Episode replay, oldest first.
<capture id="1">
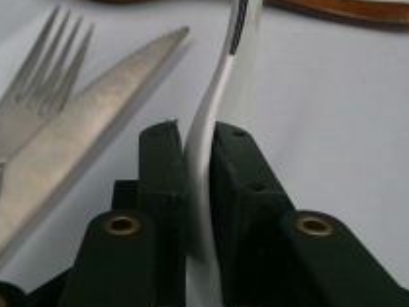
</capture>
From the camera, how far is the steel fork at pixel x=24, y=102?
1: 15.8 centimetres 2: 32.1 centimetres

1

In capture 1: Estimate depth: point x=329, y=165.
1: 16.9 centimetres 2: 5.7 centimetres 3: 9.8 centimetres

1

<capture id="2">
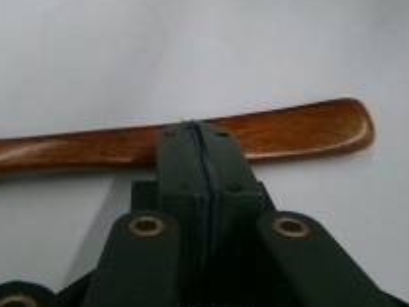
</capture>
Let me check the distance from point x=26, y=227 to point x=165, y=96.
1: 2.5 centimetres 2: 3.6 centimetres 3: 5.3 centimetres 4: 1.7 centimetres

3

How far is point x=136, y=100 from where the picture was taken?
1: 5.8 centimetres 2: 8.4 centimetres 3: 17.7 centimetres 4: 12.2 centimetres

4

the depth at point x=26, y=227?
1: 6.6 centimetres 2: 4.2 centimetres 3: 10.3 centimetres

3

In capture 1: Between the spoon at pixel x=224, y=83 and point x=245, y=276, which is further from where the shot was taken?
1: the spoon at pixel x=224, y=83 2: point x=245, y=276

1

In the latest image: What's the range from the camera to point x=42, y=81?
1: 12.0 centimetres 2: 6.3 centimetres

1

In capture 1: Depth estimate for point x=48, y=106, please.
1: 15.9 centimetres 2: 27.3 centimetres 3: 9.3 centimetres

1

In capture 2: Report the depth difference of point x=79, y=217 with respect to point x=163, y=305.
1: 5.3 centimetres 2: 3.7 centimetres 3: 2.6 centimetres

1

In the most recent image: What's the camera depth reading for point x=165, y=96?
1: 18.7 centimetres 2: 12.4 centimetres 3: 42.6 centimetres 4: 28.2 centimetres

2

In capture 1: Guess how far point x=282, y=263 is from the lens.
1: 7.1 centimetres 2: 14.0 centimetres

1

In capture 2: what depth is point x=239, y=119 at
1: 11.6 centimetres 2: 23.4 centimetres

1

